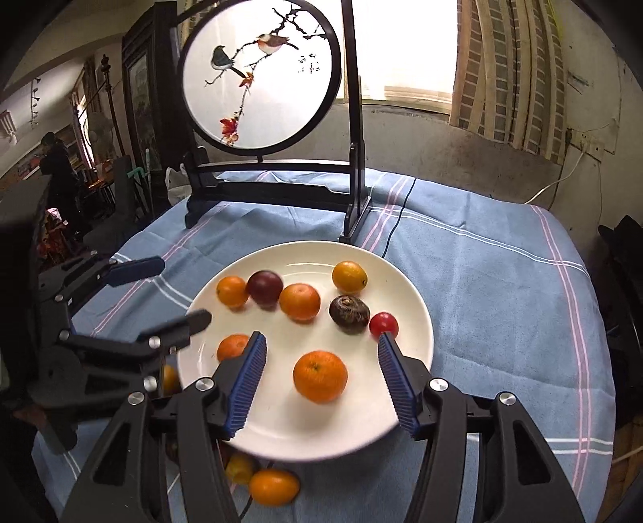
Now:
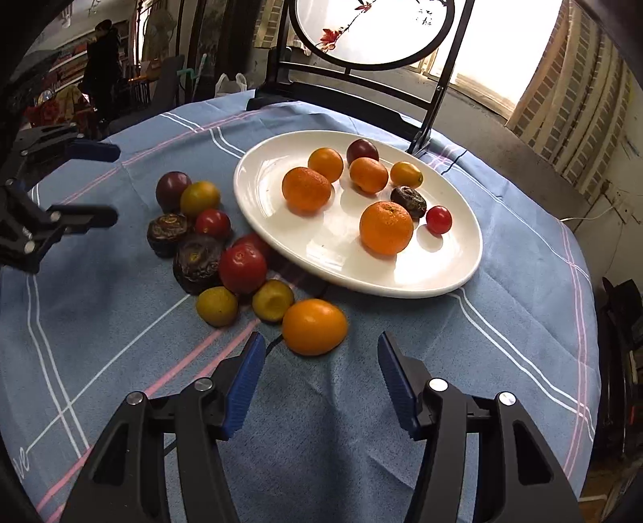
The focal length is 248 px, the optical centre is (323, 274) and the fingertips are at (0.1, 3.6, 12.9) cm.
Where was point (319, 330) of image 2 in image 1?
[272, 496]
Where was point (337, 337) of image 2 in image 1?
[290, 495]
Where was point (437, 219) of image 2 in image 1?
[381, 329]
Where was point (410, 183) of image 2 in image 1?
[350, 285]
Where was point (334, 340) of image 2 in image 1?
[288, 497]
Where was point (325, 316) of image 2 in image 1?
[277, 484]
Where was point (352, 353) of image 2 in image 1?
[309, 499]
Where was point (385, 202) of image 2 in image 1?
[313, 349]
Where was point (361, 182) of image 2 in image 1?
[293, 315]
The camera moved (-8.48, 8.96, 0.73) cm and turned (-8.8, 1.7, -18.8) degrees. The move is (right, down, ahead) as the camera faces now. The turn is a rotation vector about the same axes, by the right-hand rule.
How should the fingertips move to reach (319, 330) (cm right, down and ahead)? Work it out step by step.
Match in image 1: (272, 496)
Lens distortion: too large to triangulate
Depth by eye ≈ 13.6 cm
Right of the camera = (x - centre x) × depth / focal length = (319 - 323) × 13.6 / 248 = -0.2 cm
Down from the camera = (y - centre y) × depth / focal length = (330 - 274) × 13.6 / 248 = 3.1 cm
Offset = (right, down, depth) - fingertips = (-0.2, 3.1, 13.6) - (0.1, 3.6, 12.9) = (-0.3, -0.5, 0.7) cm
Would the fingertips close on that exact spot? maybe
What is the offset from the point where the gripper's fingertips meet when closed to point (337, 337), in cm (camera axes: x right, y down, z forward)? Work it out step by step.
Match in image 1: (290, 495)
Lens distortion: too large to triangulate
Depth by eye ≈ 14.1 cm
Right of the camera = (x - centre x) × depth / focal length = (337 - 323) × 14.1 / 248 = 0.8 cm
Down from the camera = (y - centre y) × depth / focal length = (337 - 274) × 14.1 / 248 = 3.6 cm
Offset = (right, down, depth) - fingertips = (0.8, 3.6, 14.1) - (0.1, 3.6, 12.9) = (0.7, 0.0, 1.2) cm
Would the fingertips close on that exact spot? maybe
